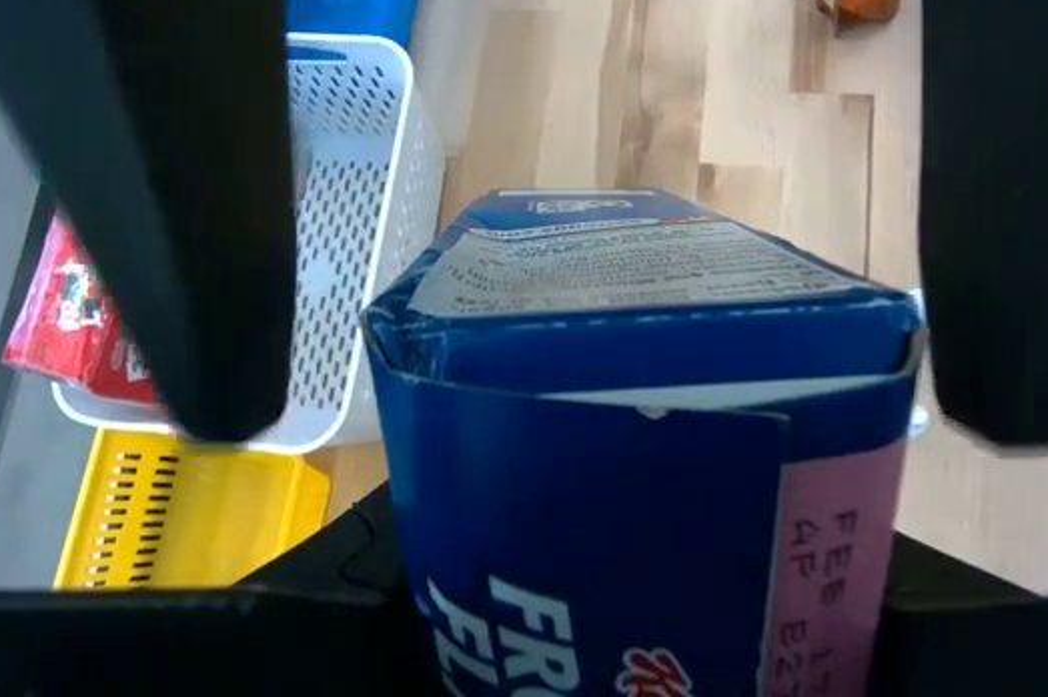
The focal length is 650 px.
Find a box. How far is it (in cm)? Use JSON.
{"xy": [642, 437], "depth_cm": 4.5}
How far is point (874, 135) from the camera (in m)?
0.336
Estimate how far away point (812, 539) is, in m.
0.046
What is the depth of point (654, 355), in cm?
4.7
